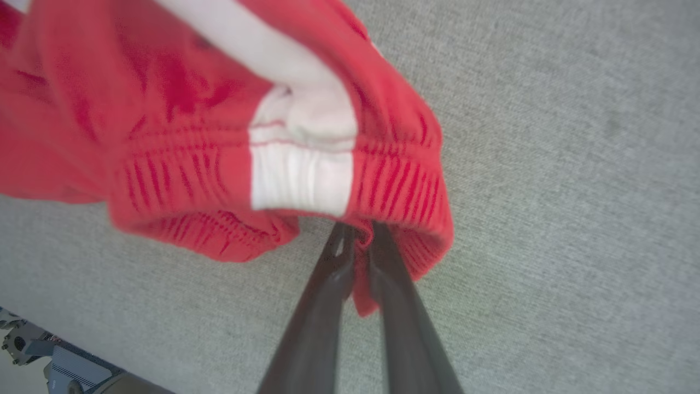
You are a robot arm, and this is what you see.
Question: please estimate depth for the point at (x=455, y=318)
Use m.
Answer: 0.110

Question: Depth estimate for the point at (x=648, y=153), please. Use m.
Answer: 0.097

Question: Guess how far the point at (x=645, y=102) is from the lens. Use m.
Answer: 0.095

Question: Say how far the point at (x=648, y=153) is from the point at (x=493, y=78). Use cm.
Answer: 6.5

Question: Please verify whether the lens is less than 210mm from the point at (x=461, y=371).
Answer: yes

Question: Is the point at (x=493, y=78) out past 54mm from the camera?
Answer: yes

